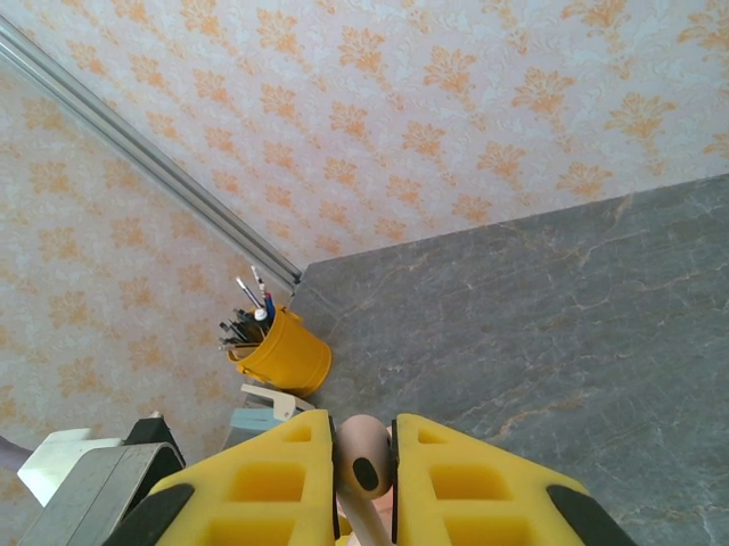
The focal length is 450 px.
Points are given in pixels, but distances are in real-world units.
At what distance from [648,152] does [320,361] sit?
46.9 cm

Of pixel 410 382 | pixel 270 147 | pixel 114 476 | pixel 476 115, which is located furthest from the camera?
pixel 270 147

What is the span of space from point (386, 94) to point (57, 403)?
0.589 metres

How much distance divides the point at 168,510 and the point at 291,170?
0.634m

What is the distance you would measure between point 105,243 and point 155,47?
29.8cm

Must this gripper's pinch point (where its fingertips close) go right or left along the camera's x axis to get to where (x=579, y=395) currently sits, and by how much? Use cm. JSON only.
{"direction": "right", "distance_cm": 19.0}

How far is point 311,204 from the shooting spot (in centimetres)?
71.2

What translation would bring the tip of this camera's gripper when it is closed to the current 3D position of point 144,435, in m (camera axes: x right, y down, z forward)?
(-0.069, 0.016, 0.042)

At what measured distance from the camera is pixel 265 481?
0.071 meters

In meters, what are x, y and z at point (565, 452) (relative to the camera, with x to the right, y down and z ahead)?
(0.169, 0.158, 0.380)

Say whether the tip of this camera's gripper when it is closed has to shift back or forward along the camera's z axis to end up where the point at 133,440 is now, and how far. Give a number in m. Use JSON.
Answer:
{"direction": "forward", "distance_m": 0.040}

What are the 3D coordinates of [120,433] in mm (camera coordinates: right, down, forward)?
(-366, 242, 648)

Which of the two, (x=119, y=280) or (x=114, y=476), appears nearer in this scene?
(x=114, y=476)

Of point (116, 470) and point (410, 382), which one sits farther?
point (410, 382)

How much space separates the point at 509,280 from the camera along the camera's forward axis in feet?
1.745

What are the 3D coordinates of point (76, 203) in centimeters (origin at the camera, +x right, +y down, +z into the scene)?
(-42.8, -9.7, 64.6)

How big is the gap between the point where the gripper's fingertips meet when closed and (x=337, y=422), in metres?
0.501

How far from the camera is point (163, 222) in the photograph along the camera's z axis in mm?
738

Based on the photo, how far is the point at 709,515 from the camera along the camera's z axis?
0.988 ft

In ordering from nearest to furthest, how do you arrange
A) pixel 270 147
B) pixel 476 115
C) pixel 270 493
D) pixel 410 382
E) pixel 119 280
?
1. pixel 270 493
2. pixel 476 115
3. pixel 410 382
4. pixel 270 147
5. pixel 119 280

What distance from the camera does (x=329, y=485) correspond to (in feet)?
0.210

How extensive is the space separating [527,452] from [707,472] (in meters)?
0.131

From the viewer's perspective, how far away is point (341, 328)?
67.8 centimetres

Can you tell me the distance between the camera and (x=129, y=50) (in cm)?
56.7

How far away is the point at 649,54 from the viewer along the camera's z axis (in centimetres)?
38.0

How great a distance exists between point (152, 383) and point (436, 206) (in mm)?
513
